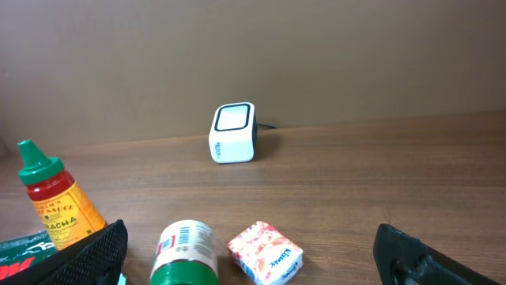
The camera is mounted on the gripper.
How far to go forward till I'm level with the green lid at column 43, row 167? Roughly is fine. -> around 17 cm
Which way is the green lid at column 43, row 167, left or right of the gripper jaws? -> left
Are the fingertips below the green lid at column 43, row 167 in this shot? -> yes
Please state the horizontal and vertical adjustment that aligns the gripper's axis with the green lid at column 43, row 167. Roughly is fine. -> 23 cm left, 7 cm down
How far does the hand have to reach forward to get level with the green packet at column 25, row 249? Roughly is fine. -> around 19 cm
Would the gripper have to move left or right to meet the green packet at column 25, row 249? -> left
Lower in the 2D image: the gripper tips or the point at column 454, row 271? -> the point at column 454, row 271
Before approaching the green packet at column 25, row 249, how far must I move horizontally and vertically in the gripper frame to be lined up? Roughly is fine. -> 33 cm left, 22 cm down
